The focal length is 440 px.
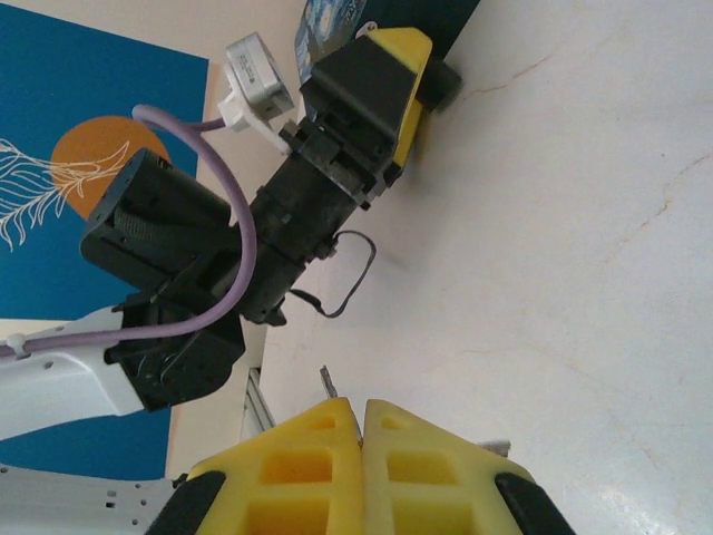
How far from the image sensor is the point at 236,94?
25.6 cm

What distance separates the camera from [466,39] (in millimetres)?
296

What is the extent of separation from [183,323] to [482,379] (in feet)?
0.588

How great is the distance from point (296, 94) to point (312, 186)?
1.639 ft

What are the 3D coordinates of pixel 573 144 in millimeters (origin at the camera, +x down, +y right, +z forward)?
(-59, 108, 212)

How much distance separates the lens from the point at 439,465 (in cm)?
7.1

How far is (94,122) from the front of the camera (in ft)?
1.967

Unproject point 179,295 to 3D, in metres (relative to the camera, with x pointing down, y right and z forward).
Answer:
(0.018, -0.105, 0.263)

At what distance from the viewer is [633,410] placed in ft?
0.574

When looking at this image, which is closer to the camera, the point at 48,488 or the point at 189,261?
the point at 189,261

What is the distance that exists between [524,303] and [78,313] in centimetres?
63.9

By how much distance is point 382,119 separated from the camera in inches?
9.01

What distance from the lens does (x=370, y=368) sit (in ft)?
1.238

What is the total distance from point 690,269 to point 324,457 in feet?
0.530

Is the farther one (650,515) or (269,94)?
(269,94)

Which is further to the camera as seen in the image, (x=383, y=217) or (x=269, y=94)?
(x=383, y=217)

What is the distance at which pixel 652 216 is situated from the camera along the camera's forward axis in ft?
0.575

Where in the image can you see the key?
[328, 382]
